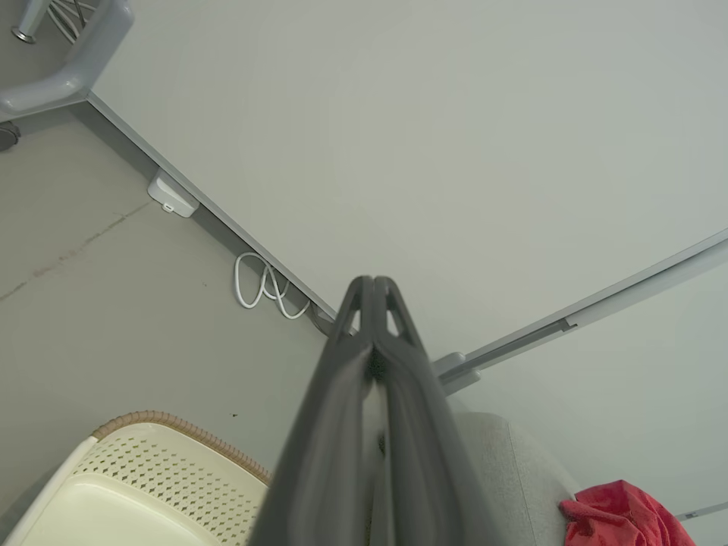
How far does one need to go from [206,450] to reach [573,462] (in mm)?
1184

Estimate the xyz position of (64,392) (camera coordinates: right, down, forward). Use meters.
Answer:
(-0.372, 0.149, 0.471)

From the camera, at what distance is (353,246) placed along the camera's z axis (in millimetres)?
774

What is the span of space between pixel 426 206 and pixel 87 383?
594mm

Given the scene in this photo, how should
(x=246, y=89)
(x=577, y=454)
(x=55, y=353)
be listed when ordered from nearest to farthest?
1. (x=55, y=353)
2. (x=246, y=89)
3. (x=577, y=454)

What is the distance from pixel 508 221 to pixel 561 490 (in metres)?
0.480

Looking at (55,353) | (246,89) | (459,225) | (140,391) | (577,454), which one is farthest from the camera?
(577,454)

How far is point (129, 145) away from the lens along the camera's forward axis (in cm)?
76.1

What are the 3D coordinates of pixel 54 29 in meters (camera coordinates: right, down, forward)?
(-0.649, -0.510, 0.753)

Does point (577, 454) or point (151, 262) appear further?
point (577, 454)

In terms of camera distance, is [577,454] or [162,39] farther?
[577,454]

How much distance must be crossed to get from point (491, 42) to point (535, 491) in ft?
2.278

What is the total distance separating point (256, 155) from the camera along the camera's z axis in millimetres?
683

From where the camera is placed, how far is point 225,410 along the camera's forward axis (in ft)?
2.061

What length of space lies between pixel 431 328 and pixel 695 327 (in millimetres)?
611

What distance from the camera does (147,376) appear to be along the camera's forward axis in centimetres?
56.0

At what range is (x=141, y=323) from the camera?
59.3cm

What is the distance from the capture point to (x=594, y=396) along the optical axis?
96.4cm

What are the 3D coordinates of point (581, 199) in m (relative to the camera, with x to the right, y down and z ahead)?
(0.408, -0.139, 0.665)

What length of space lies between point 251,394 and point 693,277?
0.922 meters

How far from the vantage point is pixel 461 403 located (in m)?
1.021

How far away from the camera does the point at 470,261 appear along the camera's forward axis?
0.765 metres

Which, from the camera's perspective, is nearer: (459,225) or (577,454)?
(459,225)
